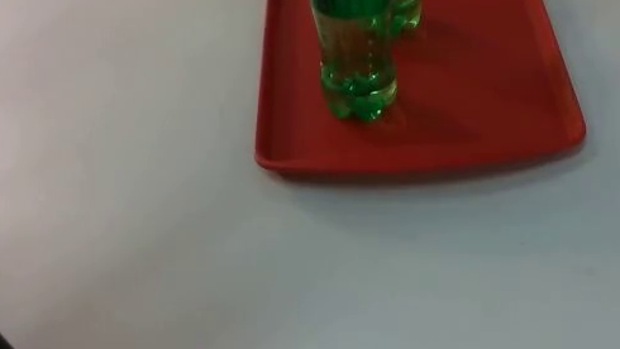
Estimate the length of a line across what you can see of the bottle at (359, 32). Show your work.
True size ≈ 5.3 cm
Endpoints: (319, 34), (390, 31)
Size in the image = √((390 - 319)² + (34 - 31)²) = 71 px
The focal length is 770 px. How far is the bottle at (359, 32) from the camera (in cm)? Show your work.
Distance from the camera = focal length · true size / size in the image = 770 · 5.3 / 71 = 57.5 cm
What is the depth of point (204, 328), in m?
0.497
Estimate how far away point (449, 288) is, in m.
0.508
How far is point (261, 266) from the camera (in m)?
0.530
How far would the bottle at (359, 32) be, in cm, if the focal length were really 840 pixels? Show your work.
Distance from the camera = focal length · true size / size in the image = 840 · 5.3 / 71 = 62.7 cm
